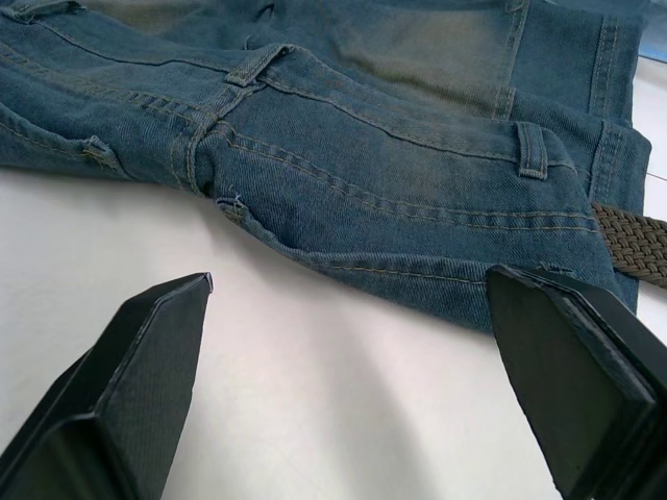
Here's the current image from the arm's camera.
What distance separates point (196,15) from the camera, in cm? It's roughly 29.3 centimeters from the lens.
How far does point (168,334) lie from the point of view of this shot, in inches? Estimated at 3.0 inches.
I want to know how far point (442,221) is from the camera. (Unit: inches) I'd estimate 7.6 inches.
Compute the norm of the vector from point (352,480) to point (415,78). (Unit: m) My estimate is 0.227 meters.
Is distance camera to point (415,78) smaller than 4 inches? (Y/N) N.
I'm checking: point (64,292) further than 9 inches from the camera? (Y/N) N.
